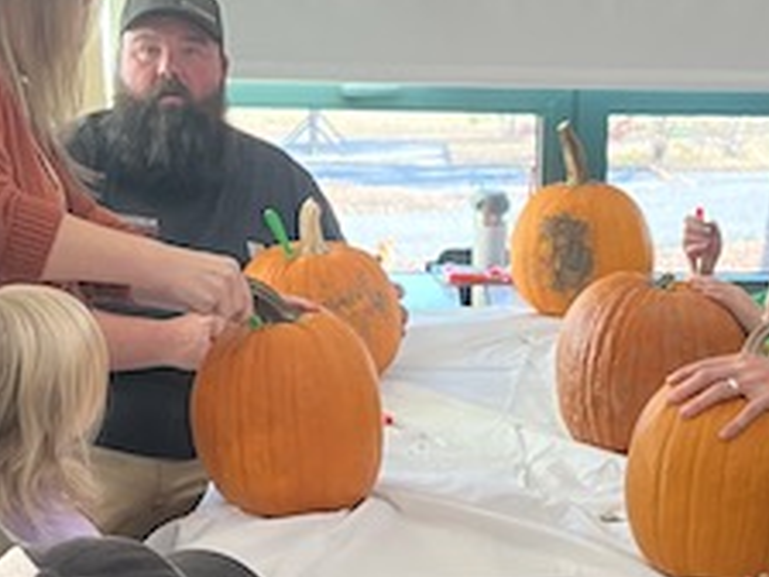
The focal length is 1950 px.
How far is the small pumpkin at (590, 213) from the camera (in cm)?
318.6
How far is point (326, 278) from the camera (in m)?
2.71
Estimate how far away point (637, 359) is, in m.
2.48
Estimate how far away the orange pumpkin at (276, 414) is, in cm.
222.5
